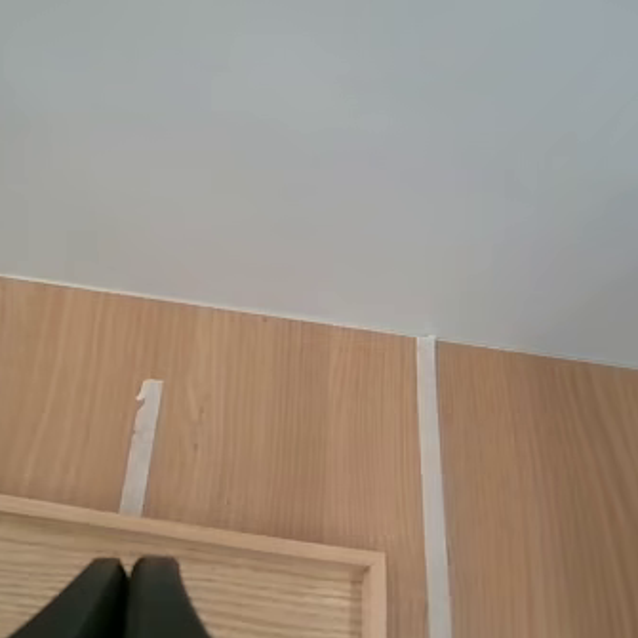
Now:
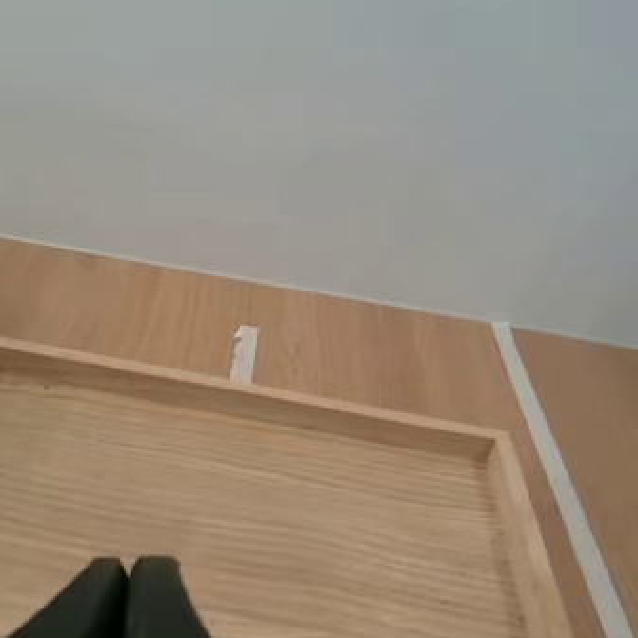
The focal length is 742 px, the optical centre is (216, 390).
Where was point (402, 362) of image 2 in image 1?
[309, 417]
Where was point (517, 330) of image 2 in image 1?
[442, 346]
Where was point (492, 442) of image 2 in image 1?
[367, 568]
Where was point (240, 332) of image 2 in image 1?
[143, 391]
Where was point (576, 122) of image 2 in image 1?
[511, 181]
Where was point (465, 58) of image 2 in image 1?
[381, 119]
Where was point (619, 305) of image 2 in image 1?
[552, 326]
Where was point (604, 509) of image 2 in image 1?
[471, 609]
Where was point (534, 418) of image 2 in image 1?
[431, 486]
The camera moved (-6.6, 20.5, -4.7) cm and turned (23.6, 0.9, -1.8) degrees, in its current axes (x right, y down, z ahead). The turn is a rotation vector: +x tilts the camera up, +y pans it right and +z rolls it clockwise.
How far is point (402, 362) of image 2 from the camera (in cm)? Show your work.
Match in image 1: (309, 417)
Lens distortion: small
Corrected for the turn = (309, 417) rotated by (-23.6, -0.9, 1.8) degrees = (300, 750)
Disparity in y = 750 - 362 = 388 px
Pixels from centre = 750 - 390 = 360 px
Depth = (focal length * move down - pixels from centre * move ahead) / disparity = (742 * 20.5 - 360 * (-4.7)) / 388 = (15211 - (-1692)) / 388 = 16903 / 388 = 43.6 cm
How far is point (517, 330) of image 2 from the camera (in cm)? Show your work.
Match in image 1: (442, 346)
Lens distortion: small
Corrected for the turn = (442, 346) rotated by (-23.6, -0.9, 1.8) degrees = (440, 670)
Disparity in y = 670 - 330 = 340 px
Pixels from centre = 670 - 390 = 280 px
Depth = (focal length * move down - pixels from centre * move ahead) / disparity = (742 * 20.5 - 280 * (-4.7)) / 340 = (15211 - (-1316)) / 340 = 16527 / 340 = 48.6 cm
